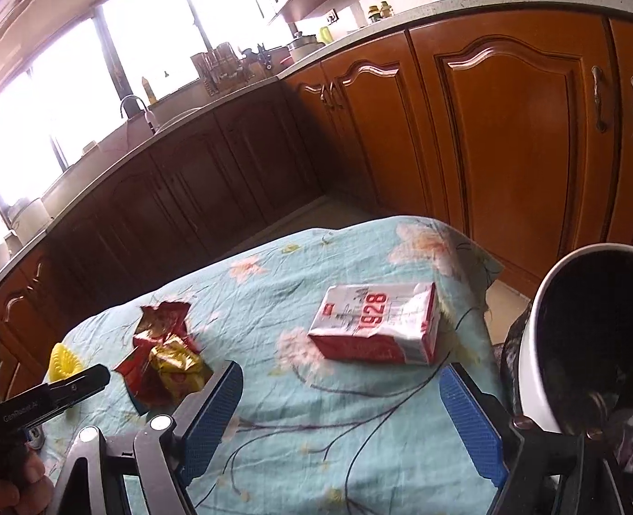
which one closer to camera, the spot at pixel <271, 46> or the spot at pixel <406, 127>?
the spot at pixel <406, 127>
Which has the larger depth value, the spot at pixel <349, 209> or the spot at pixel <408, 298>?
the spot at pixel <349, 209>
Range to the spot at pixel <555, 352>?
11.1 cm
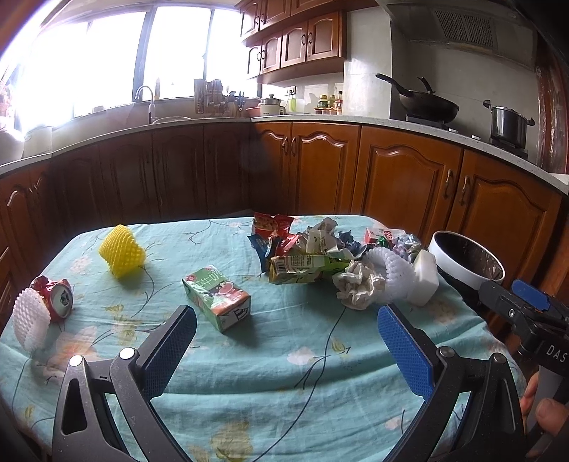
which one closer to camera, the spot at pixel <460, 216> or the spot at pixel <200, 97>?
the spot at pixel <460, 216>
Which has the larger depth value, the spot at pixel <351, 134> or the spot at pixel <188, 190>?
the spot at pixel <188, 190>
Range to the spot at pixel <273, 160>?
144.7 cm
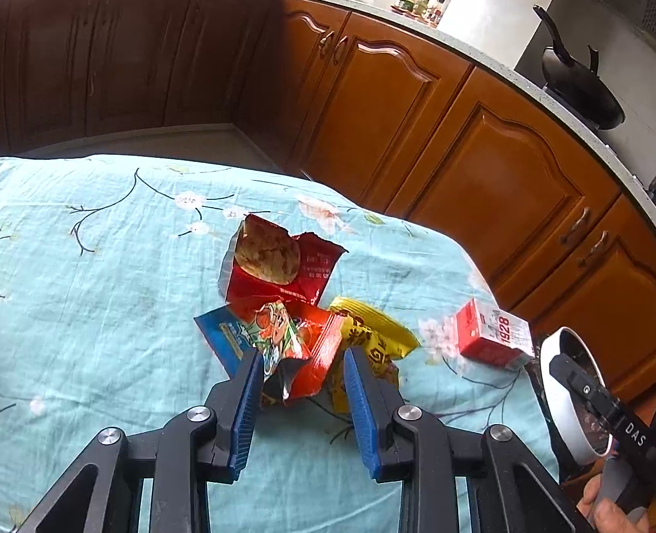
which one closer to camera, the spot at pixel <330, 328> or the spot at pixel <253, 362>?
the spot at pixel <253, 362>
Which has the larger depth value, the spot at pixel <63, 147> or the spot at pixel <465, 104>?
the spot at pixel <63, 147>
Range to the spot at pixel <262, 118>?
120.1 cm
